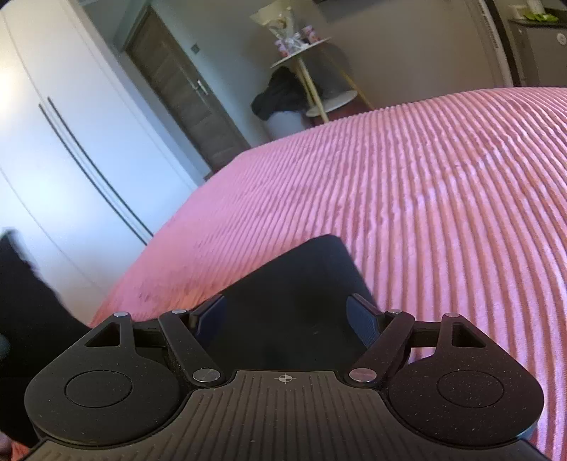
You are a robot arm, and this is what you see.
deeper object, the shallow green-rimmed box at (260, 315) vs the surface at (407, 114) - No shallow green-rimmed box in this image
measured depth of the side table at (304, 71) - 4.4 ft
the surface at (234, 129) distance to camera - 8.6 ft
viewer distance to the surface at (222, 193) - 1.9 ft
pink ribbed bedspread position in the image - (425, 184)
